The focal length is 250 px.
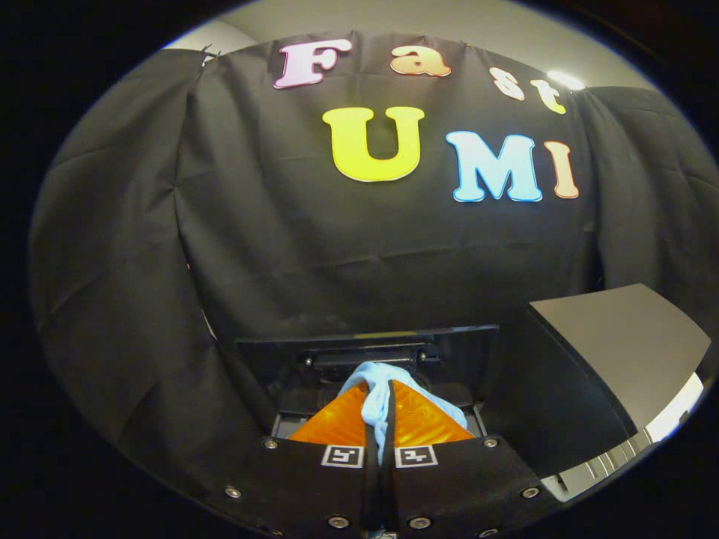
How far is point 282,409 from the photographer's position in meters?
0.37

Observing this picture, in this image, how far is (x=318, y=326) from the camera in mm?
773

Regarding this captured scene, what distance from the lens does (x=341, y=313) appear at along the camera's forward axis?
2.585 ft

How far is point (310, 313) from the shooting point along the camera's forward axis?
763mm

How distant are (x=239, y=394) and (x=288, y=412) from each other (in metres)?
0.42

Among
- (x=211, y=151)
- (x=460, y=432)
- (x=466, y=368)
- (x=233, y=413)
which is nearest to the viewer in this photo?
(x=460, y=432)

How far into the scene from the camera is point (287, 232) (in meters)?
0.70

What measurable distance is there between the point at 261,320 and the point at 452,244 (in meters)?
0.68

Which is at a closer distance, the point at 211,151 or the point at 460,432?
the point at 460,432

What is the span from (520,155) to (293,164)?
0.79m

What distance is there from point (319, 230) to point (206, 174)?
1.341 ft

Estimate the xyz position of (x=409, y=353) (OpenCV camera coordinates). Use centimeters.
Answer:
(6.2, 12.3, 29.1)

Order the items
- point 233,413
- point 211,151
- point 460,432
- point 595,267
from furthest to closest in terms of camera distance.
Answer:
point 595,267 > point 233,413 > point 211,151 > point 460,432

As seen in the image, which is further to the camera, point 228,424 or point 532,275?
point 532,275

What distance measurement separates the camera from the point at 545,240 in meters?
0.75

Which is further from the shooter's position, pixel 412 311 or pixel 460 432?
pixel 412 311

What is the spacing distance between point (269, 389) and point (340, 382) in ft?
0.44

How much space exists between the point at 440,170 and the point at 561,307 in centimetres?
61.7

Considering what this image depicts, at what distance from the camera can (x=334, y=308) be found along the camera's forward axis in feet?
2.56

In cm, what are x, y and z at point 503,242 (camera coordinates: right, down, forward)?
(50.8, -11.8, 76.1)

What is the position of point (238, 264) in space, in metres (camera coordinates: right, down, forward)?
(-0.360, -0.020, 0.667)

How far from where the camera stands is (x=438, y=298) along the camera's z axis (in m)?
0.81

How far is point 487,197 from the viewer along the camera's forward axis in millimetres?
726
